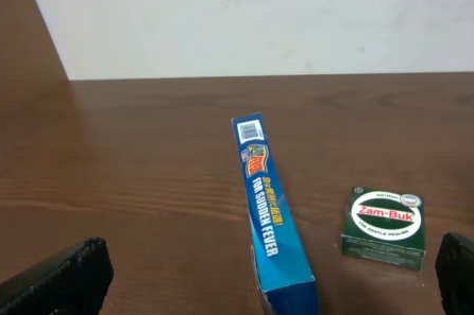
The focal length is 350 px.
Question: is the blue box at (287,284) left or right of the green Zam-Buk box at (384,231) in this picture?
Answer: left

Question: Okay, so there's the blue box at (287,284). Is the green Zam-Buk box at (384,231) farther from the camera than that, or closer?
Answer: farther

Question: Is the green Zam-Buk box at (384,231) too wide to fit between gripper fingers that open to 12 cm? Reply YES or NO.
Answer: NO

